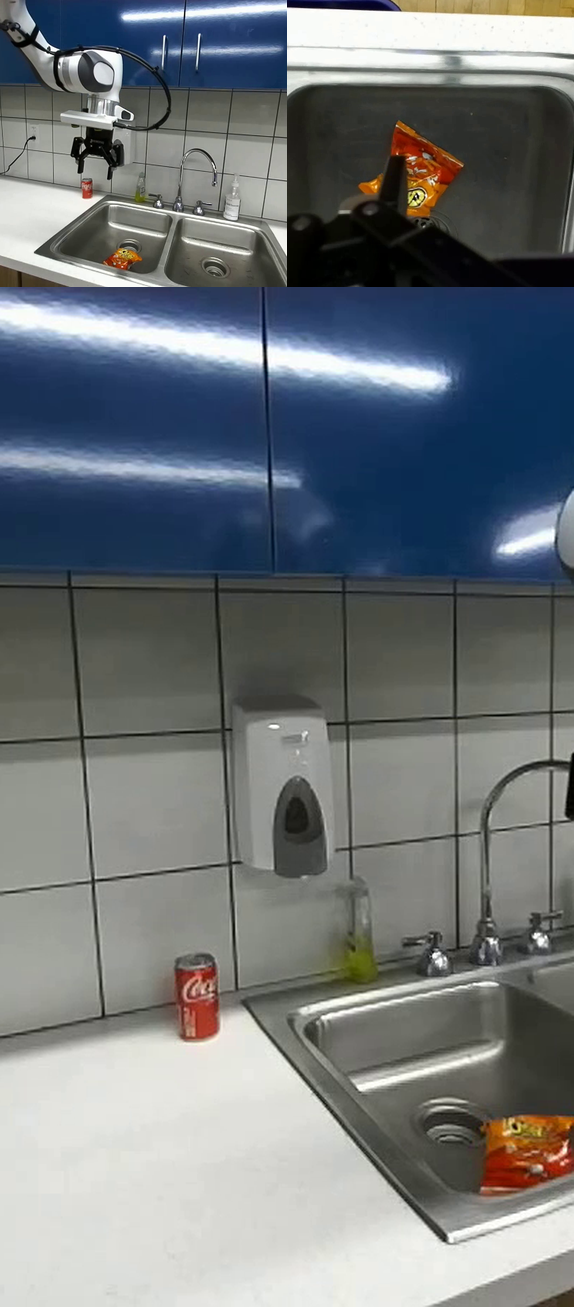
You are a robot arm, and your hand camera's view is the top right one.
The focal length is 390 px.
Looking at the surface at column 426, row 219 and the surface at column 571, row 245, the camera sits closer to the surface at column 571, row 245.
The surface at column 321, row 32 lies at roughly 41.5 centimeters from the camera.
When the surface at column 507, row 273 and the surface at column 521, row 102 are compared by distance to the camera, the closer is the surface at column 507, row 273.
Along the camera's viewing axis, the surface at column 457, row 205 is 63.6 centimeters out.
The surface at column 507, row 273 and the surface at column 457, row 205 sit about 56.0 centimeters from each other.
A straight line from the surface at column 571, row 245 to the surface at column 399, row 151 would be 27.3 centimeters long.
